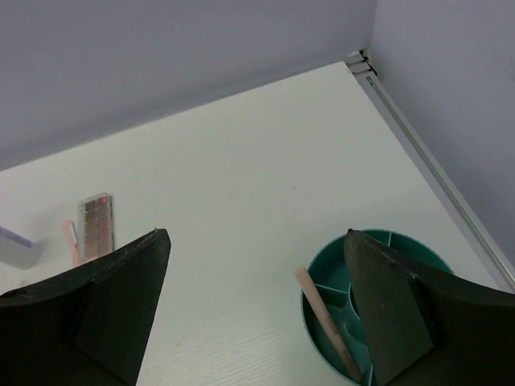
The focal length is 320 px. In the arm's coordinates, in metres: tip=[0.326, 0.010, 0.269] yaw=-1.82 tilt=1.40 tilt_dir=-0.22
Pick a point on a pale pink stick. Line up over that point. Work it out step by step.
Pale pink stick: pixel (302, 277)
Where the gripper would land: (295, 326)
Gap right in the picture ≈ 0.016 m
Gap up in the picture ≈ 0.027 m
Picture right, in the arm's axes = (cos(yaw), sin(yaw)) = (cos(-1.82), sin(-1.82)) = (-0.247, -0.969)
Picture up, in the arm's axes = (-sin(yaw), cos(yaw)) = (0.969, -0.247)
Move = gap right * picture right + gap up * picture up = 0.016 * (-0.247, -0.969) + 0.027 * (0.969, -0.247) = (0.022, -0.022) m
Target = tip + move = (0.326, 0.010) + (0.022, -0.022) = (0.348, -0.012) m
Distance to move = sqrt(0.022^2 + (-0.022)^2) = 0.031 m
Lined up to begin with (within 0.02 m)? 0.031 >= 0.02, so no
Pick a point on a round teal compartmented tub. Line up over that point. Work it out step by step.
Round teal compartmented tub: pixel (327, 267)
Where the gripper would land: (295, 326)
Gap right in the picture ≈ 0.043 m
Gap up in the picture ≈ 0.053 m
Picture right, in the arm's axes = (cos(yaw), sin(yaw)) = (cos(-1.82), sin(-1.82)) = (-0.247, -0.969)
Picture up, in the arm's axes = (-sin(yaw), cos(yaw)) = (0.969, -0.247)
Move = gap right * picture right + gap up * picture up = 0.043 * (-0.247, -0.969) + 0.053 * (0.969, -0.247) = (0.041, -0.055) m
Target = tip + move = (0.326, 0.010) + (0.041, -0.055) = (0.367, -0.045) m
Distance to move = sqrt(0.041^2 + (-0.055)^2) = 0.069 m
Lined up to begin with (within 0.02 m)? 0.069 >= 0.02, so no
